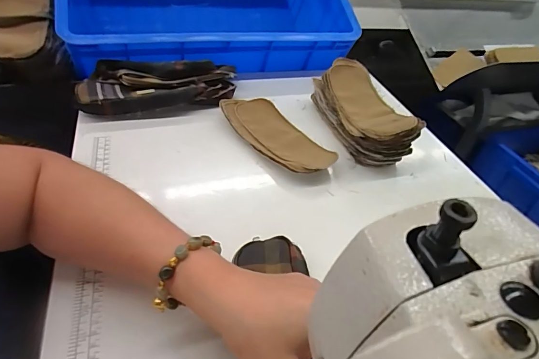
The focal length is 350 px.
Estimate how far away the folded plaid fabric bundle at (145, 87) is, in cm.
55.6
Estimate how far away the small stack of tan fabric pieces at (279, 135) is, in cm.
51.9
